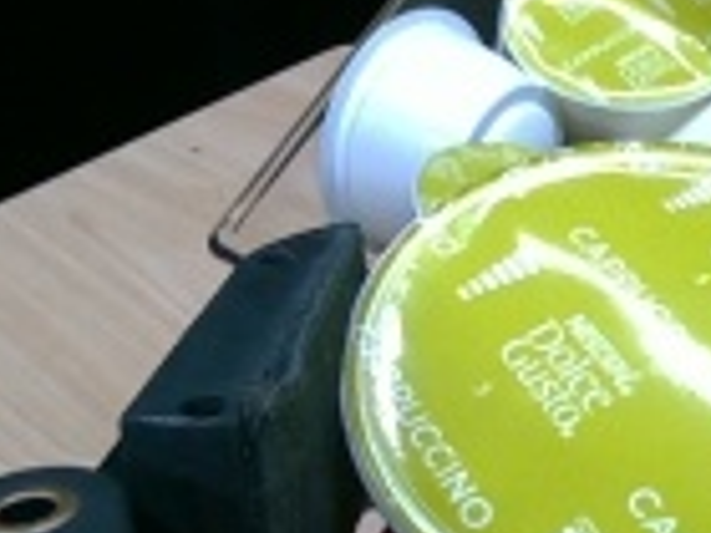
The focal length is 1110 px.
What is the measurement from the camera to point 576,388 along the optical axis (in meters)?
0.08

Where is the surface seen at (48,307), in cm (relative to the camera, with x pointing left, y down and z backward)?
(13.3, 1.8, -52.4)

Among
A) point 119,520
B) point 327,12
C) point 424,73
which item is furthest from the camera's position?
point 327,12

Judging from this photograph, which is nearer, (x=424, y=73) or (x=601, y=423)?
(x=601, y=423)

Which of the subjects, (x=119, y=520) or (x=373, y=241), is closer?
(x=119, y=520)

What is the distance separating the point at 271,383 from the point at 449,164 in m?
0.12

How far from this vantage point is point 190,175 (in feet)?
1.98

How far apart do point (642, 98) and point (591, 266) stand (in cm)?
12.5

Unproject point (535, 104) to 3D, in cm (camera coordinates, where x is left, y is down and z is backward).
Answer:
(-3.5, -3.1, -21.1)

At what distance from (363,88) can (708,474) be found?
0.489 ft

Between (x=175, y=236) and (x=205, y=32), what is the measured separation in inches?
44.80

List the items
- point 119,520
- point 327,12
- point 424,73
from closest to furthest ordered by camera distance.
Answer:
point 119,520, point 424,73, point 327,12

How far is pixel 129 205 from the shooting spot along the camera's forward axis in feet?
1.92

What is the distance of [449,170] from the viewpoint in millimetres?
193

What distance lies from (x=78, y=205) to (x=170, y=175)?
0.05 metres

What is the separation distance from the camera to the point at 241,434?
0.235ft

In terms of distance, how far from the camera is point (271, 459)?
7.4cm

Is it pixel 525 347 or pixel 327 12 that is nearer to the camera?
pixel 525 347

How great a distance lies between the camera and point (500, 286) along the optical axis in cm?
9.2

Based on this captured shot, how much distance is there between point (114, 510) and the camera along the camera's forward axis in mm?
71

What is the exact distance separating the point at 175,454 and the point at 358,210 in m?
0.15

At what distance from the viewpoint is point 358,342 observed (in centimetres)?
9.2

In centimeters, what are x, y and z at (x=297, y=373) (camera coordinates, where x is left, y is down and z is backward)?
(0.4, 0.7, -8.0)
